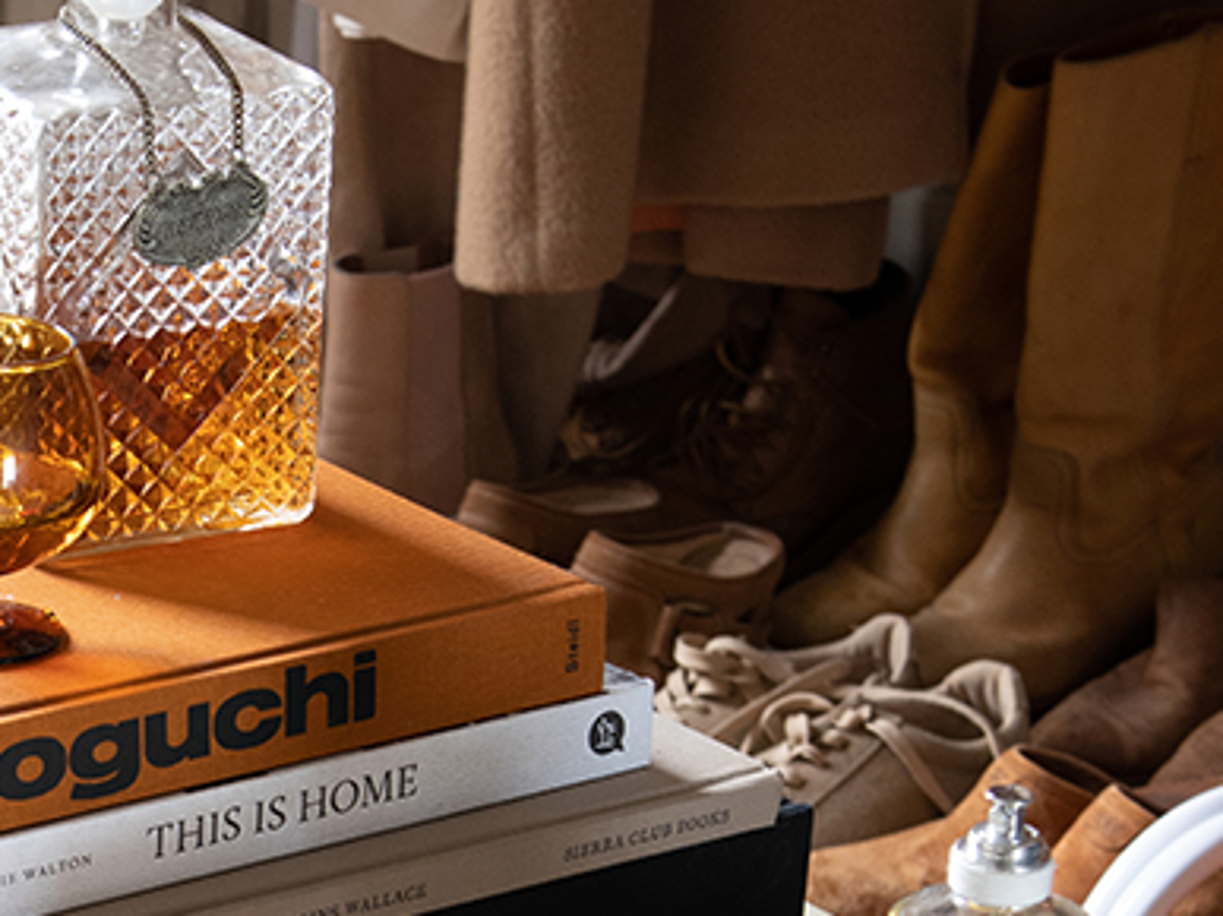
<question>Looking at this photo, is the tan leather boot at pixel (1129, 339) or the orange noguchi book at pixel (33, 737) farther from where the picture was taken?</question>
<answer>tan leather boot</answer>
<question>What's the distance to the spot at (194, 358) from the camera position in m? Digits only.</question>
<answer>1.69</answer>
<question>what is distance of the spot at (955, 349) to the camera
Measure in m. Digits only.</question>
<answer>2.87</answer>
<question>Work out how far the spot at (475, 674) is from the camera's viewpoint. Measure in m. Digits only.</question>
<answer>1.66</answer>
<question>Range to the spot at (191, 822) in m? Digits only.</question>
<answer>1.62</answer>
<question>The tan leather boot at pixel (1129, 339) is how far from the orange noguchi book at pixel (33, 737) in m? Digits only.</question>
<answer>1.34</answer>
